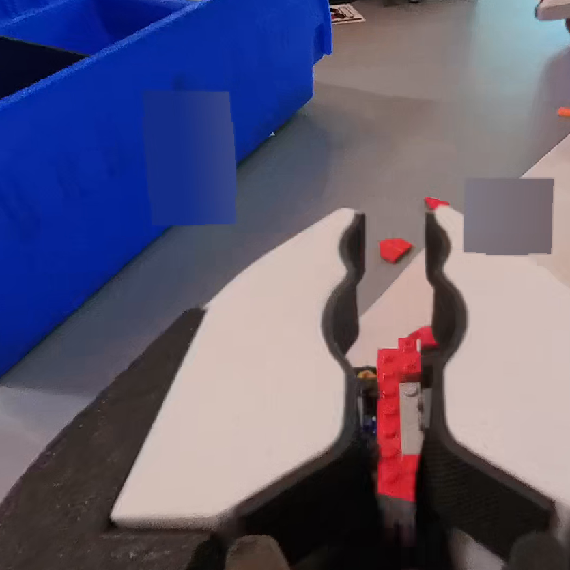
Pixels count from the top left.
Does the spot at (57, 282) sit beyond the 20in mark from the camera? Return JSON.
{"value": false}
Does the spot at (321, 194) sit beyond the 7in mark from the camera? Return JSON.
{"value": true}
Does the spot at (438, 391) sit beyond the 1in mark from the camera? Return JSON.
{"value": true}
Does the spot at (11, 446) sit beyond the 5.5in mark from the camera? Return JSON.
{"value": true}
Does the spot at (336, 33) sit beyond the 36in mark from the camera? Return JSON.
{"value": false}
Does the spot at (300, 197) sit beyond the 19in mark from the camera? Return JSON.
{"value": false}
